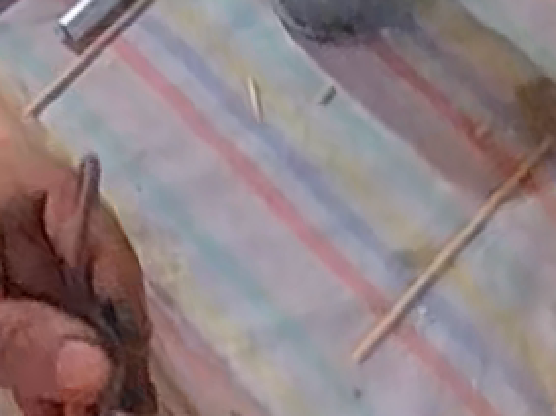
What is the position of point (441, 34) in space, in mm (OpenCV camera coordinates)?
(72, -77, 547)

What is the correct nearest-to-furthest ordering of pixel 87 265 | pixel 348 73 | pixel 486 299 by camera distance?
1. pixel 87 265
2. pixel 486 299
3. pixel 348 73

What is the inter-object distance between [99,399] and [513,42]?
0.298 meters

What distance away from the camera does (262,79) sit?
0.541m

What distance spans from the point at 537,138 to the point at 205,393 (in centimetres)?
17.9

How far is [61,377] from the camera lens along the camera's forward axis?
333 mm

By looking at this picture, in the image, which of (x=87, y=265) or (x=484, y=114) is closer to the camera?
(x=87, y=265)

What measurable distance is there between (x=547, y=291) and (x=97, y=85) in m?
0.207

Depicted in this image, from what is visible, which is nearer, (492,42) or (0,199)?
(0,199)

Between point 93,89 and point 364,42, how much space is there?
11.9 centimetres

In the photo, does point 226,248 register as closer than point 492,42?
Yes

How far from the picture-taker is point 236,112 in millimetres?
535

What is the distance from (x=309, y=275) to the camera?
1.619 feet

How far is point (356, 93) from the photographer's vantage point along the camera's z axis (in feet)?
1.761

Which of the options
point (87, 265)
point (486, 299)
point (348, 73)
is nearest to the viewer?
point (87, 265)

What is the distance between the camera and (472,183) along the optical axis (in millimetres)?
514

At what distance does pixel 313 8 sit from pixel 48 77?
119 millimetres

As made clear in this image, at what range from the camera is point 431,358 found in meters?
0.476

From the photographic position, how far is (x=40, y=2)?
1.799ft

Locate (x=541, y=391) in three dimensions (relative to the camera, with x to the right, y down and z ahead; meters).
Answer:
(0.100, 0.070, 0.465)

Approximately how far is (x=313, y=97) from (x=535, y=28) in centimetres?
10.9

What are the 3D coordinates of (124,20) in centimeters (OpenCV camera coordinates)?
(-6.8, -8.3, 54.9)

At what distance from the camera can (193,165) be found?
51.8 cm
